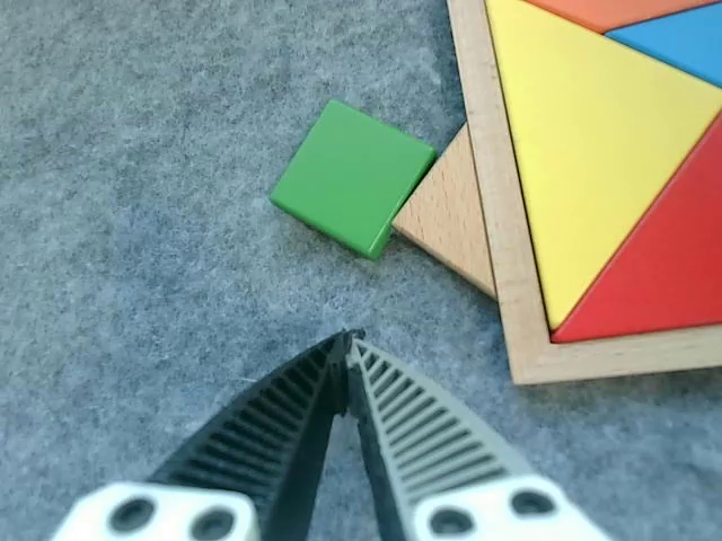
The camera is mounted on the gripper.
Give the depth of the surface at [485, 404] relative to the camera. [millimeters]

136 mm

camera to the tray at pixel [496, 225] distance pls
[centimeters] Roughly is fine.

13 cm

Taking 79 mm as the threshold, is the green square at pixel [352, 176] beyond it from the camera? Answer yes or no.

yes

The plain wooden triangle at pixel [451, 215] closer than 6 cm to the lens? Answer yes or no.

no

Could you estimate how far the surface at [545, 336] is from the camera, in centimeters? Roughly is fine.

13 cm

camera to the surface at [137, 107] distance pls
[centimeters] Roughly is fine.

18 cm

